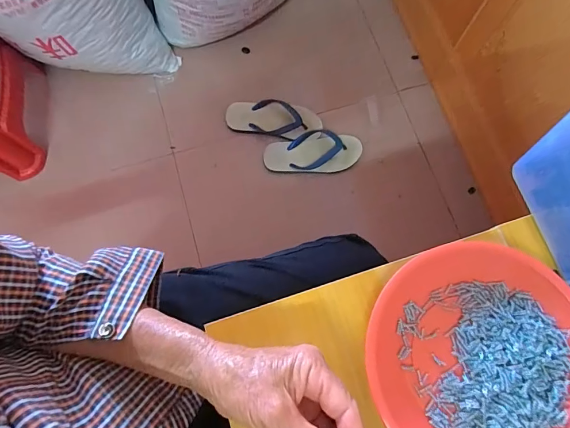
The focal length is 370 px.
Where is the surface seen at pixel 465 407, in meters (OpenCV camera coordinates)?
(0.153, 0.165, 0.315)

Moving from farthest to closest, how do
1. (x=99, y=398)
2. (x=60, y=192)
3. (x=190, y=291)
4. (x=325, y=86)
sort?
(x=325, y=86) → (x=60, y=192) → (x=190, y=291) → (x=99, y=398)

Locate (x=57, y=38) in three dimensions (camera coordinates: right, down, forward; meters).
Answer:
(-0.467, -0.359, 0.758)

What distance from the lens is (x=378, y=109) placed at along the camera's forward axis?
3.057 ft

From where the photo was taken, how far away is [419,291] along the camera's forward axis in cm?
33.7

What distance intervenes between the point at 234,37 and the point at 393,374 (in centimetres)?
91.5

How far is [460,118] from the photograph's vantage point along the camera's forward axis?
0.91m

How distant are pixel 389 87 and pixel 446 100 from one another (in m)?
0.14

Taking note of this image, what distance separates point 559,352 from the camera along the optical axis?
31.6 cm

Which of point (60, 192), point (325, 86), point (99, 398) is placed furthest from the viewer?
point (325, 86)

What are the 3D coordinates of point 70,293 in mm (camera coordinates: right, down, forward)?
(-183, 67, 317)

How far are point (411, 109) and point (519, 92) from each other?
0.918ft

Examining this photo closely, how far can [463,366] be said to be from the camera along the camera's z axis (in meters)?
0.32

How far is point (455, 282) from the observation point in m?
0.34

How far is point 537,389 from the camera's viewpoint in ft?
1.02

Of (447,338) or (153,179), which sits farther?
(153,179)

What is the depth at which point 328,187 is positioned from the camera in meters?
0.91

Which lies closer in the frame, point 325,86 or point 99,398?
point 99,398

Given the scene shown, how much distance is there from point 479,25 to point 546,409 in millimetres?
711

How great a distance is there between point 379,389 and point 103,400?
23.0 cm

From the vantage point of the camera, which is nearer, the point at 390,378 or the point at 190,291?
the point at 390,378

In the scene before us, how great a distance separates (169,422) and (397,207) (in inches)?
28.59

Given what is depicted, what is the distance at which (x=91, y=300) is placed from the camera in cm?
31.7
